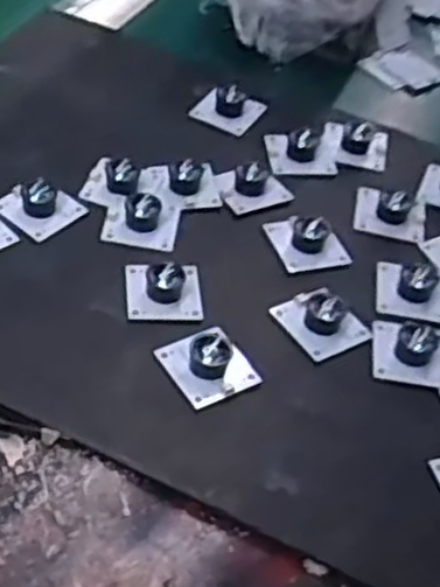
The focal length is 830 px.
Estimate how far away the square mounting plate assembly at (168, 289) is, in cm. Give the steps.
Edge pixels: (125, 293), (201, 293)
True span ≈ 4.3 cm
Span in pixels = 201 − 125 = 76 px
Distance from the camera = focal length × true span / span in pixels = 830 × 4.3 / 76 = 47.0 cm
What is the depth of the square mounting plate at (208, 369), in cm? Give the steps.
Edge pixels: (154, 351), (261, 382)
True span ≈ 6.0 cm
Span in pixels = √((261 − 154)² + (382 − 351)²) = 111 px
Distance from the camera = focal length × true span / span in pixels = 830 × 6.0 / 111 = 44.9 cm
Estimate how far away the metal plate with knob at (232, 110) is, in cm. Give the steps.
Edge pixels: (203, 96), (252, 126)
True span ≈ 4.1 cm
Span in pixels = √((252 − 203)² + (126 − 96)²) = 57 px
Distance from the camera = focal length × true span / span in pixels = 830 × 4.1 / 57 = 59.7 cm
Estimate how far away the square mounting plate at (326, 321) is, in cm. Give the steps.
Edge pixels: (269, 310), (371, 338)
True span ≈ 6.0 cm
Span in pixels = √((371 − 269)² + (338 − 310)²) = 106 px
Distance from the camera = focal length × true span / span in pixels = 830 × 6.0 / 106 = 47.0 cm
